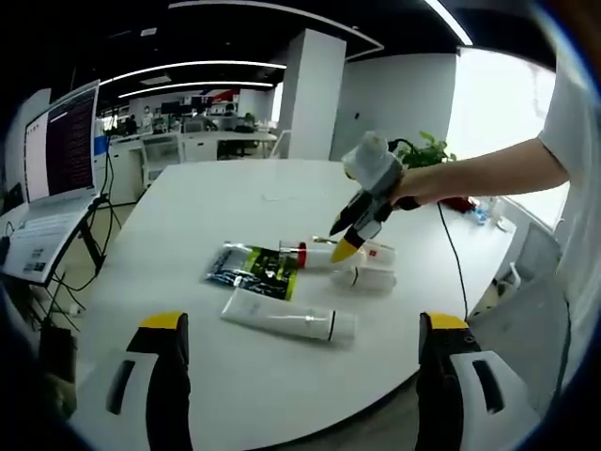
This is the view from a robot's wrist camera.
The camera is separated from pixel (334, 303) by 30.3 centimetres.
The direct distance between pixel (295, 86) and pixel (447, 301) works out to 301.9 centimetres.
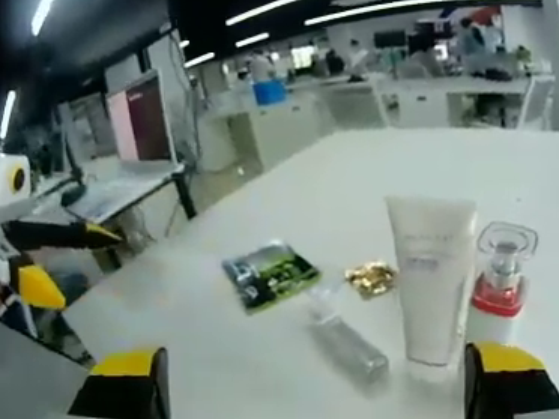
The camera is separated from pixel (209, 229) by 70.6 centimetres.
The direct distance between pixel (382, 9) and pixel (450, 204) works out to 594.0 centimetres.
